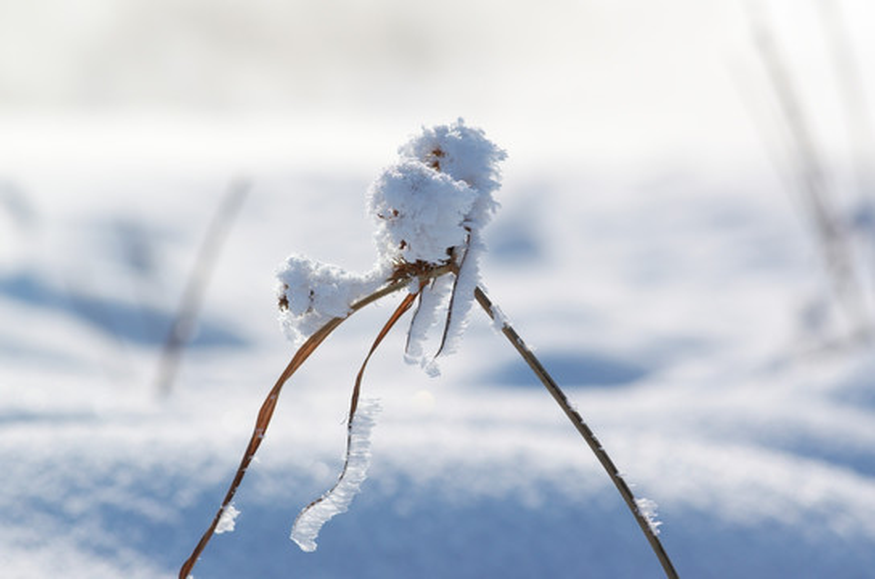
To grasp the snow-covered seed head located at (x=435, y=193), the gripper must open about 0.020 meters.
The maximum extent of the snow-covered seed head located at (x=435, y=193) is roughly 0.030 meters.
